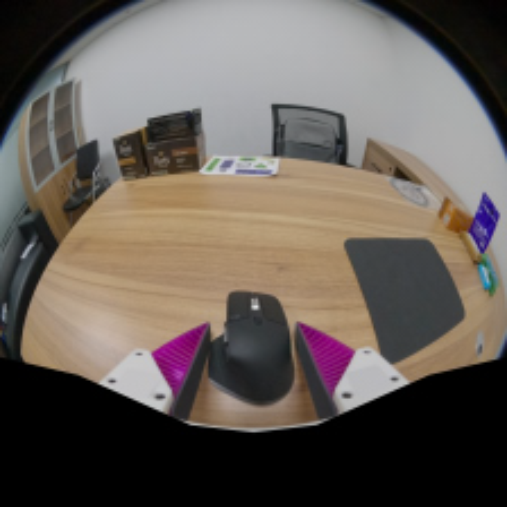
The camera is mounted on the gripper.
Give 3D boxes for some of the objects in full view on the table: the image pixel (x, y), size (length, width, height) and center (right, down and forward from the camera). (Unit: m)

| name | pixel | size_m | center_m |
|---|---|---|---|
| black computer mouse | [252, 361] | [0.111, 0.078, 0.047] | [-0.001, 0.084, 0.169] |

